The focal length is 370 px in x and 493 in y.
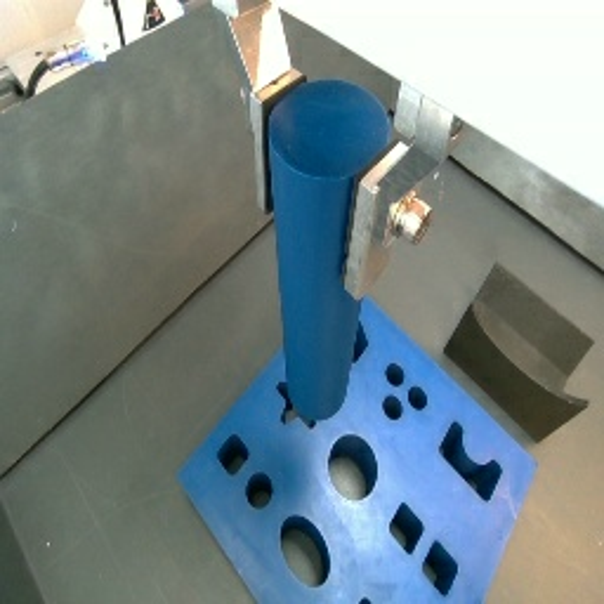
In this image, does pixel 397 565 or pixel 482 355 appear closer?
pixel 397 565

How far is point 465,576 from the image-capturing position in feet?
0.939

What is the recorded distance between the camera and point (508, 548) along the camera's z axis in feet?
1.116

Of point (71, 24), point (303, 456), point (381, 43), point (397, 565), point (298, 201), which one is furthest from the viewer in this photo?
point (71, 24)

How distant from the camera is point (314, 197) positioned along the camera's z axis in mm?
117

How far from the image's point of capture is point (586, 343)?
0.403 meters

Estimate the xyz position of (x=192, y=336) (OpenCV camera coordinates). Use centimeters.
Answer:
(-11.8, 2.7, 42.5)

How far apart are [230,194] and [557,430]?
1.388ft

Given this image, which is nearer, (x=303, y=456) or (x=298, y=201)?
(x=298, y=201)

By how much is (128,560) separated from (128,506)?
3.5 centimetres

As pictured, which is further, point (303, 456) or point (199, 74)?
point (199, 74)

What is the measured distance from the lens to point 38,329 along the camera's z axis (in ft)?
1.166

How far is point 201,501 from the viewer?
30.2cm

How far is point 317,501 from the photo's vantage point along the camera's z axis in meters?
0.306

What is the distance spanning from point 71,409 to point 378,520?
313 mm

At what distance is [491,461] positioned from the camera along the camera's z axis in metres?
0.328

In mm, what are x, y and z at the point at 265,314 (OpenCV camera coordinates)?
(-35, 9, 443)

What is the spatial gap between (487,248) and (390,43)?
1.601 ft

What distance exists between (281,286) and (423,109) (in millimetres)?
81

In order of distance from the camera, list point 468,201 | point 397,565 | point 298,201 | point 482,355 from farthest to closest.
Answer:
point 468,201 → point 482,355 → point 397,565 → point 298,201

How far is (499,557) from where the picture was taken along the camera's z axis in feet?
0.960

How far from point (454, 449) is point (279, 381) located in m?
0.173

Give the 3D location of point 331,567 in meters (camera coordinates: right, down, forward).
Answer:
(0.028, 0.153, 0.286)
